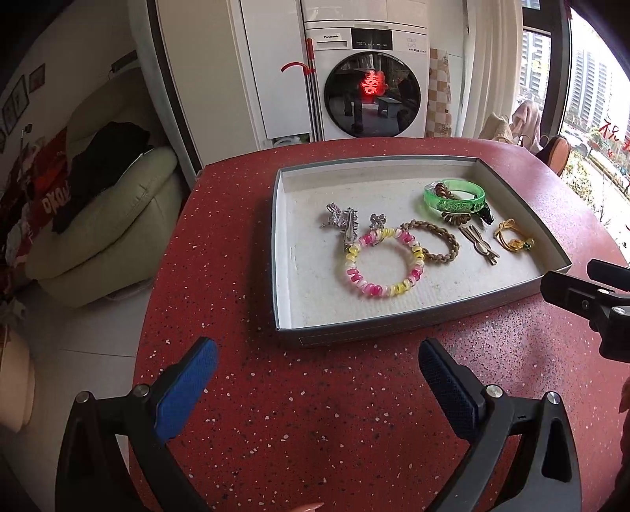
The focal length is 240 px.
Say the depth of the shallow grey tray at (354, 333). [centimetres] 15.7 cm
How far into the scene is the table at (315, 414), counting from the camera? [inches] 5.6 in
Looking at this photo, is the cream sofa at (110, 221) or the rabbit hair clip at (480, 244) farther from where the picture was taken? The cream sofa
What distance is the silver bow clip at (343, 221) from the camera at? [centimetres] 24.4 cm
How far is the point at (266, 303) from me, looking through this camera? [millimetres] 204 mm
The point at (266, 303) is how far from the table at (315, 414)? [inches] 4.0 in
